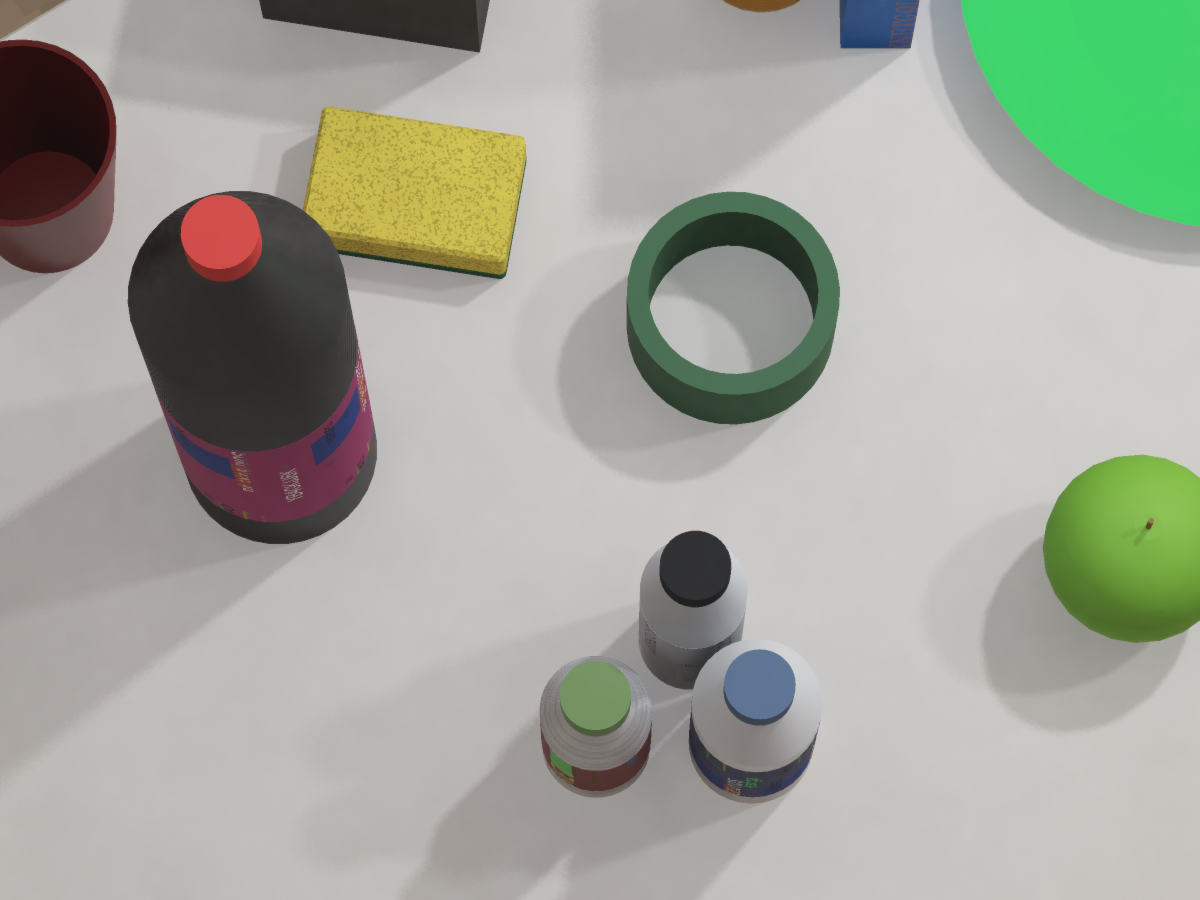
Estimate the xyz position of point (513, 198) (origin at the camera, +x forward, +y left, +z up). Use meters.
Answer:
(1.939, 0.039, 0.114)

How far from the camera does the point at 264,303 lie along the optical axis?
1.668 meters

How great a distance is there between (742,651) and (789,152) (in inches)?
10.86

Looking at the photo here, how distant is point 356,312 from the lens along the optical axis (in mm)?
1953

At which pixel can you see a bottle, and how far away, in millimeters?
(596,726), 1797 millimeters

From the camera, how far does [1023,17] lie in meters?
1.978

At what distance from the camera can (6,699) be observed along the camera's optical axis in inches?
74.99

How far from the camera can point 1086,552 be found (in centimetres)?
185.1

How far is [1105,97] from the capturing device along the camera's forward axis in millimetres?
1974

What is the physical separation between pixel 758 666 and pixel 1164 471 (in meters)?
0.212

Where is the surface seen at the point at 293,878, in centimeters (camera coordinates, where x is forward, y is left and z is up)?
(188.3, 13.5, -18.9)

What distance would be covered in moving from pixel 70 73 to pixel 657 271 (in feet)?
0.912

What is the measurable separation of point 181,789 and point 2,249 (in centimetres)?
25.6

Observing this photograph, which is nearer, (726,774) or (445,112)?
(726,774)

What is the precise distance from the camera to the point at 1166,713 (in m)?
1.902

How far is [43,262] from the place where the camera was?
1934mm
